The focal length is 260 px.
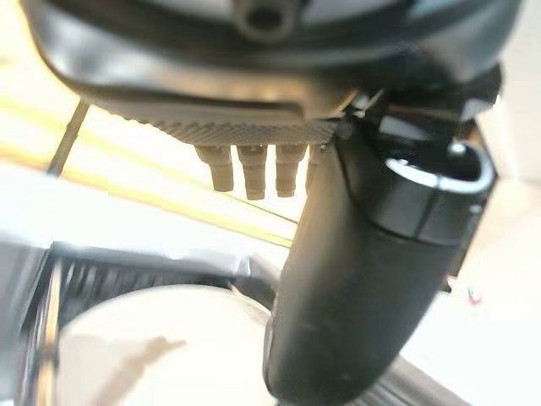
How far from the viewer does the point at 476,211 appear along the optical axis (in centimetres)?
5.1

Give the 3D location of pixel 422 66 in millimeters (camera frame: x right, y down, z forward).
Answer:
(26, -27, 47)

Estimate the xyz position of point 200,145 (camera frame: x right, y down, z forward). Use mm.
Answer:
(-26, -22, 82)

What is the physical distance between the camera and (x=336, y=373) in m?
0.080

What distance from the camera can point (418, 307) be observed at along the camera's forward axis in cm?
6.2

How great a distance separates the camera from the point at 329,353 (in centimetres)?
7.6

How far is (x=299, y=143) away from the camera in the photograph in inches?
2.91

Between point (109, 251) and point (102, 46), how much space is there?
1.087 ft

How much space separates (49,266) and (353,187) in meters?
0.349

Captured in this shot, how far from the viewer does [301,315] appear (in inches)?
2.97

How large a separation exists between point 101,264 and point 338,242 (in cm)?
33.7

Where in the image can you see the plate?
(161, 339)

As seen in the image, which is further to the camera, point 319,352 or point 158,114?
point 319,352

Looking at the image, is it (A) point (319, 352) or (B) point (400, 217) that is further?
(A) point (319, 352)

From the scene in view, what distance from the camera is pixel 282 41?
4.1cm

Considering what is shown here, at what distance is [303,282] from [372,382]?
41mm

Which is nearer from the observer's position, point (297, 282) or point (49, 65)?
point (49, 65)

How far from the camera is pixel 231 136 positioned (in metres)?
0.072
